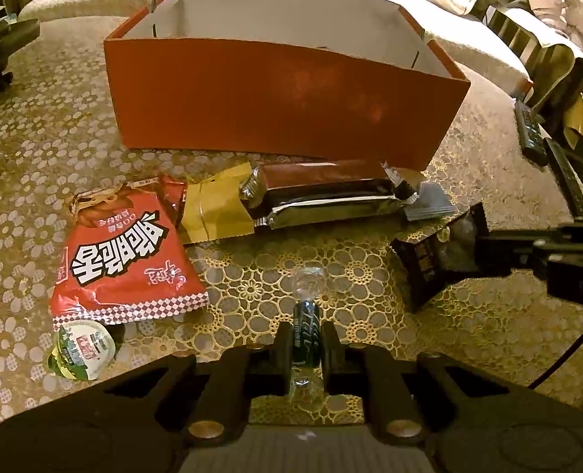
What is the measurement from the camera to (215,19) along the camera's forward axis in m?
0.35

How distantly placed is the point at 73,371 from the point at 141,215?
10.8cm

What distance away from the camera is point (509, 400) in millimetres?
59

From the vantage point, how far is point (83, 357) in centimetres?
16.0

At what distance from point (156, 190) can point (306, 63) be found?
0.13 metres

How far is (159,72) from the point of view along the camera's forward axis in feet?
0.68

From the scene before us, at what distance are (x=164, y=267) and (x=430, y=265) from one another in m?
0.17

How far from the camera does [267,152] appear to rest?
0.929ft

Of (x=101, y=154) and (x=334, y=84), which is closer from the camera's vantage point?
(x=334, y=84)

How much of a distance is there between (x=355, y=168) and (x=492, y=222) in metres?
0.16

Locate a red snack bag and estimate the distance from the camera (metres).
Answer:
[120, 265], 0.183 metres

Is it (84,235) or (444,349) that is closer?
(84,235)

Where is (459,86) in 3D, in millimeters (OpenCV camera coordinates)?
(126, -117, 216)

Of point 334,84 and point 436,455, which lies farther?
point 334,84

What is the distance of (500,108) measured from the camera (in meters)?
0.45

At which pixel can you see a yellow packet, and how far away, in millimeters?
(214, 211), 218 millimeters

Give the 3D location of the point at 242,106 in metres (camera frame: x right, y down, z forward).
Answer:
(-0.037, -0.098, 0.239)

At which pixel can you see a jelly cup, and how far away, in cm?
[82, 351], 16.0 cm

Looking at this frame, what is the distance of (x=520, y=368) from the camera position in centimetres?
20.4

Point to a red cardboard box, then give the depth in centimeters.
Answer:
[282, 103], 23.7 centimeters

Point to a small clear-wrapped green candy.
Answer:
(307,333)

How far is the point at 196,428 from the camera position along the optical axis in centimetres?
5.8
